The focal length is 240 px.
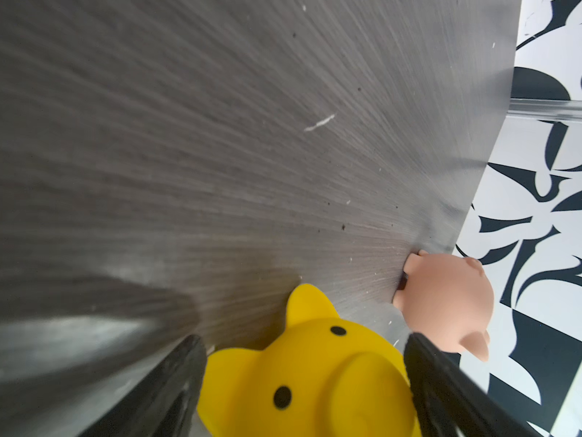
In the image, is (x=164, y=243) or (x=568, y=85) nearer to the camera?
(x=164, y=243)

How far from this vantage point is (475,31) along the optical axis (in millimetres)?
244

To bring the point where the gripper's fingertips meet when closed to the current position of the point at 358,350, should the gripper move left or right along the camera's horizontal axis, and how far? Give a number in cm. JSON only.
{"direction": "right", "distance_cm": 2.4}

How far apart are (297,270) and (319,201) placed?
40 millimetres

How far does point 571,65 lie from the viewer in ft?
1.56

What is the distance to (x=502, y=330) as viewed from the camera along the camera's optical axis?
0.62 meters

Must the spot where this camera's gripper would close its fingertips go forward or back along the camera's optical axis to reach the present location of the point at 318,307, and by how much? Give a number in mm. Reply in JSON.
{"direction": "forward", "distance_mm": 39}

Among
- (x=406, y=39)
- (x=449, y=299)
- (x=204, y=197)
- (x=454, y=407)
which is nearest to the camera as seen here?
(x=454, y=407)

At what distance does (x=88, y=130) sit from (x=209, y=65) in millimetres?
38

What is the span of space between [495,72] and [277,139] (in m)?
0.47

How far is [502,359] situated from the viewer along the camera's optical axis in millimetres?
612

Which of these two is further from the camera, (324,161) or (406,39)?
(406,39)

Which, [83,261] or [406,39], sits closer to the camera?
[83,261]

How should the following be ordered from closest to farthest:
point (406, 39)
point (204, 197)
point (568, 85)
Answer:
1. point (204, 197)
2. point (406, 39)
3. point (568, 85)

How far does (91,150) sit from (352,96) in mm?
119

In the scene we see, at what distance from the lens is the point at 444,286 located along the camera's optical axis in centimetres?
28.1

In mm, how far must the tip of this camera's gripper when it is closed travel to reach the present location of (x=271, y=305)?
45

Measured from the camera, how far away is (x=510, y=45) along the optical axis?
395 mm

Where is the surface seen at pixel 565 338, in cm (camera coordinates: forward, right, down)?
(54.4, 63.1, 26.0)

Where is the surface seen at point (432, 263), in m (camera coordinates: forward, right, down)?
(0.304, 0.180, 0.053)

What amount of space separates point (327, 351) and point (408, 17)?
0.18 metres

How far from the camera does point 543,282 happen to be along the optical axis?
1.893 ft

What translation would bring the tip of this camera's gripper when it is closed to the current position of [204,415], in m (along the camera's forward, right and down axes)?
(0.003, -0.037, 0.025)

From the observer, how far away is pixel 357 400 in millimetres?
84

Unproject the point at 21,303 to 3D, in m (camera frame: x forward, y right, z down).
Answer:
(0.064, -0.067, 0.020)

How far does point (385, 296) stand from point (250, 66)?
0.29 metres

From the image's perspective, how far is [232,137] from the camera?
0.09 meters
